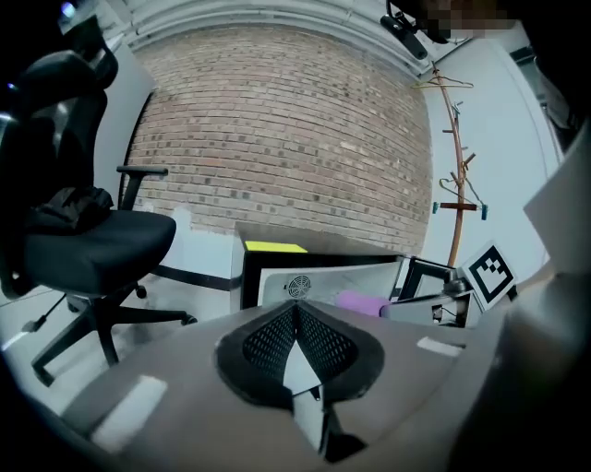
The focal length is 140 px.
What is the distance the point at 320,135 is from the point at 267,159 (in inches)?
15.30

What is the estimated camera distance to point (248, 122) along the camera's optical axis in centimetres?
70.6

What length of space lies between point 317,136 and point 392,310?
0.964 m

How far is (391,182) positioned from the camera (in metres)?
0.911

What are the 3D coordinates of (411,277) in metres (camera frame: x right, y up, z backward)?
(0.299, -0.111, -0.290)

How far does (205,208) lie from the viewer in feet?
2.476

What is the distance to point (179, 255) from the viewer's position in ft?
2.398

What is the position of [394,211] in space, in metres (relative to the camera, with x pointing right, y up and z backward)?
(0.782, 0.178, -0.952)

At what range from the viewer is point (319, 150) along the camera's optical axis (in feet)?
2.627

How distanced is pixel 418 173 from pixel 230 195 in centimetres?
152.6

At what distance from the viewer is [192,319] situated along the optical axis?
43.8cm

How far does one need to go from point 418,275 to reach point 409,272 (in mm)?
25

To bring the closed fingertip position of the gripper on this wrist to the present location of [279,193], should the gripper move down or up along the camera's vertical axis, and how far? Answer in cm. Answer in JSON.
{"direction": "up", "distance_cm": 29.9}

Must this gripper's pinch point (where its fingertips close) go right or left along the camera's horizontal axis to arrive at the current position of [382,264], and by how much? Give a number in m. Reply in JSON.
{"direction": "right", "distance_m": 0.188}

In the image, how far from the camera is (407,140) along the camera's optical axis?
0.879 metres

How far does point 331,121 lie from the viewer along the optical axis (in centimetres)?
77.6

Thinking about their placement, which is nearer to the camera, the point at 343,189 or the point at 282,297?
the point at 282,297

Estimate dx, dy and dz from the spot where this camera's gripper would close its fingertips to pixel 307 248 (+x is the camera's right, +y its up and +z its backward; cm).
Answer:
(1.2, 3.1, -10.1)

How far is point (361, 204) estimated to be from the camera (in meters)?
0.898

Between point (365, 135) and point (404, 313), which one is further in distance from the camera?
point (365, 135)

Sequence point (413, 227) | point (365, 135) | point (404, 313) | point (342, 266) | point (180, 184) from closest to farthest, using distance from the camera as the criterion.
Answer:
point (404, 313) < point (342, 266) < point (180, 184) < point (365, 135) < point (413, 227)

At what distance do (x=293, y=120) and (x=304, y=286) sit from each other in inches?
37.42

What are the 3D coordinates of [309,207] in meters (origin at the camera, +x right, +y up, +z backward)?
(0.091, 0.163, -0.850)

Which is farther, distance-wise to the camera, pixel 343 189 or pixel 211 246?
pixel 343 189

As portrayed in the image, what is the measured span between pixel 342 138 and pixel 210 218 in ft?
3.282

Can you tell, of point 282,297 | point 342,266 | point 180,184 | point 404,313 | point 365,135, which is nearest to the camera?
point 404,313

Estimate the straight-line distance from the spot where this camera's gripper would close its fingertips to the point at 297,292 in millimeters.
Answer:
360
